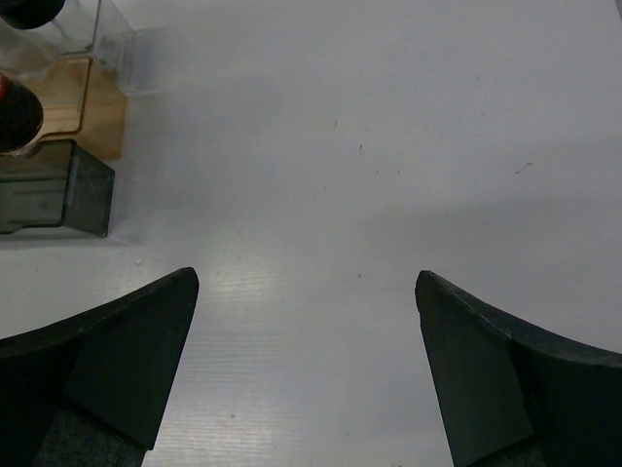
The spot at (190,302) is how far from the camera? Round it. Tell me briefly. 15 cm or so.
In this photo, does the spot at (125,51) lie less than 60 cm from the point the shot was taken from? Yes
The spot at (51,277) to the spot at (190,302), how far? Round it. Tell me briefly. They're about 31 cm apart.
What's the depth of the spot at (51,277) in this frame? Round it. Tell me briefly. Its depth is about 38 cm.
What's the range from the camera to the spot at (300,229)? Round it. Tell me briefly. Roughly 36 cm.
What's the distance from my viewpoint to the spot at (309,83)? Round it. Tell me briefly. I'd estimate 39 cm.
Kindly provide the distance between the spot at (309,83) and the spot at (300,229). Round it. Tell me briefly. Approximately 15 cm.
